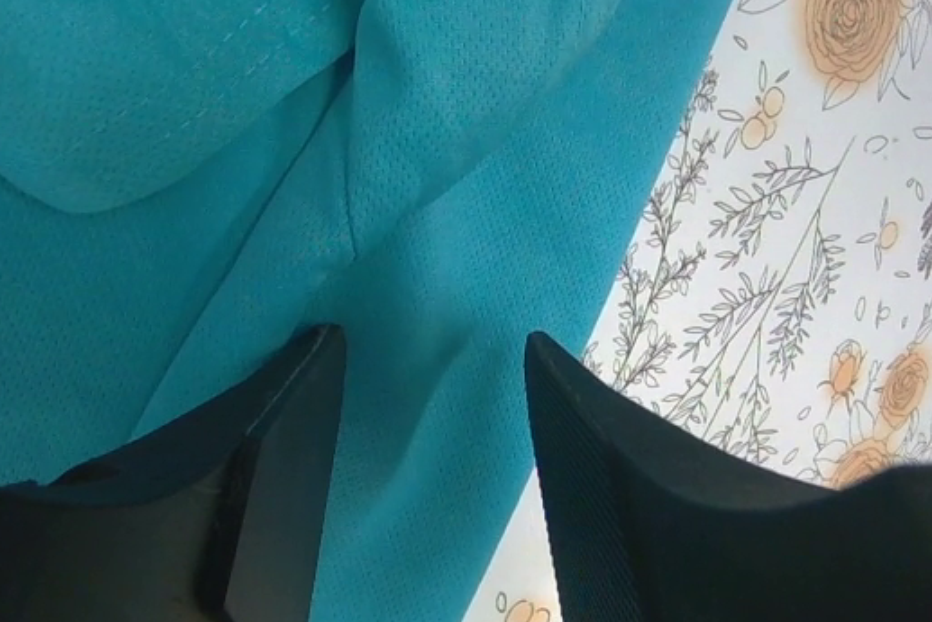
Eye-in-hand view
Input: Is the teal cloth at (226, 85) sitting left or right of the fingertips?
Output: left
